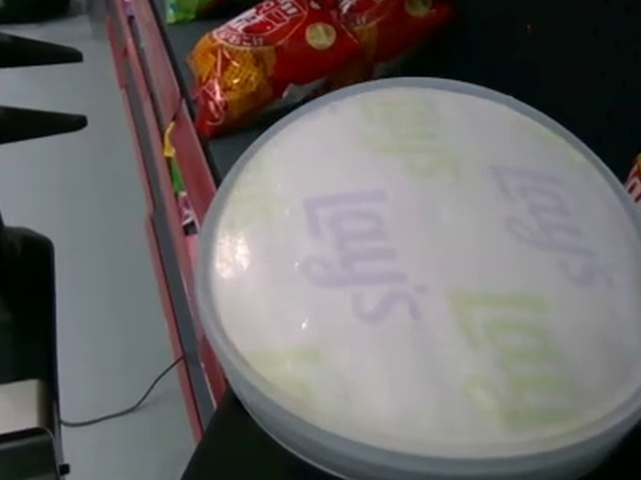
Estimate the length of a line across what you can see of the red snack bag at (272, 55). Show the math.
True size ~ 16.8 cm
Opposite edges: (193, 95), (339, 22)
Size in pixels = sqrt((339 - 193)**2 + (95 - 22)**2) = 163 px
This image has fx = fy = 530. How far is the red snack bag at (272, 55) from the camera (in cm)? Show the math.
Depth = focal length * true size / size in pixels = 530 * 16.8 / 163 = 54.6 cm
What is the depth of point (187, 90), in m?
0.590
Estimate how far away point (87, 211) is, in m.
1.647
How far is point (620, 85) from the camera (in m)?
0.412
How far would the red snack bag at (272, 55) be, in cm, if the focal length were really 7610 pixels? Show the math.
Depth = focal length * true size / size in pixels = 7610 * 16.8 / 163 = 784.3 cm
